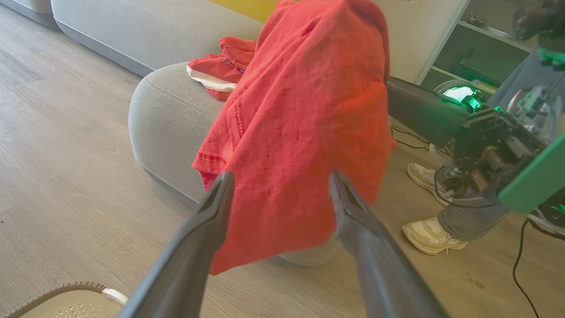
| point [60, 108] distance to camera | 0.852 m |
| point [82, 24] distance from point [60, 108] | 0.557 m |
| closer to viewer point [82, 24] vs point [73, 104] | Point [73, 104] |
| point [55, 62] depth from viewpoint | 1.064 m |
